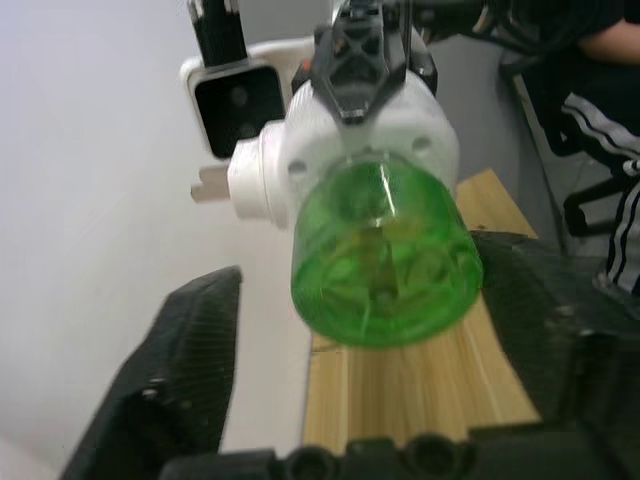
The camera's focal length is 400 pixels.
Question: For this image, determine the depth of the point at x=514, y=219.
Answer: about 16.5 inches

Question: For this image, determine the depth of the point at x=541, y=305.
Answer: about 2.8 inches

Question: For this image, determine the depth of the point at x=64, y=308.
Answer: about 10.2 inches

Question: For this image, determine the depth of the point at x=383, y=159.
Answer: about 4.3 inches

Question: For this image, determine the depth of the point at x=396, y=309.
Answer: about 3.8 inches

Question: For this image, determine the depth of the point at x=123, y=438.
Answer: about 2.5 inches

